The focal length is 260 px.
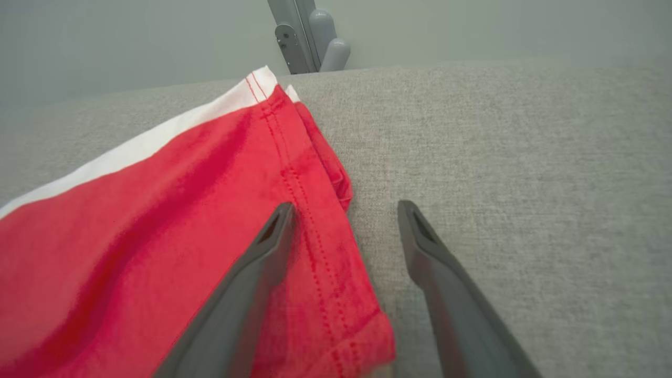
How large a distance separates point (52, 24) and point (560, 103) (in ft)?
2.48

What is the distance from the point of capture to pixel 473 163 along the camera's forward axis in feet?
0.44

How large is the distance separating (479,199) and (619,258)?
58mm

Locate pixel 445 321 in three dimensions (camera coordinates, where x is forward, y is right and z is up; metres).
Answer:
(0.064, 0.027, -0.033)

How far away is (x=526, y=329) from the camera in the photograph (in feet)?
0.31

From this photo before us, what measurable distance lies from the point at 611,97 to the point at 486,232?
0.395ft

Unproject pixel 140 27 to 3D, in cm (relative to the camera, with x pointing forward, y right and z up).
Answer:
(44.1, -34.4, 28.3)

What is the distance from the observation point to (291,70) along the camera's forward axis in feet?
1.61

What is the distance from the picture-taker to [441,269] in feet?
0.24

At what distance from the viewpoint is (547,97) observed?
14.9 centimetres

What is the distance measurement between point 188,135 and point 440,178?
157mm

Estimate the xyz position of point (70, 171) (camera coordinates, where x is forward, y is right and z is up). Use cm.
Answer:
(18.2, -19.4, 1.2)

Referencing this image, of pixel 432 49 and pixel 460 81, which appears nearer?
pixel 460 81

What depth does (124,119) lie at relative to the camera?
20.6 centimetres

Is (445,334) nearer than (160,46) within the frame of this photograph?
Yes

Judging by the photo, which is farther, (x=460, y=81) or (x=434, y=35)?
(x=434, y=35)

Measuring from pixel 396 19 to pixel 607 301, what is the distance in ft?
1.44

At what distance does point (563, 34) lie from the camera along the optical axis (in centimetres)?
39.0

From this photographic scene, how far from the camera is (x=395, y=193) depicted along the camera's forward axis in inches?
5.18

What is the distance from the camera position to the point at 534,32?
39.3cm

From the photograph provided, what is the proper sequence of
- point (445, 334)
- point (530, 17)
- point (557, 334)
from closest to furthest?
point (445, 334) < point (557, 334) < point (530, 17)

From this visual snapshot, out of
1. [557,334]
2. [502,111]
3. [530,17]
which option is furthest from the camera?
[530,17]

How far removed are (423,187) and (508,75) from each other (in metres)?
0.10
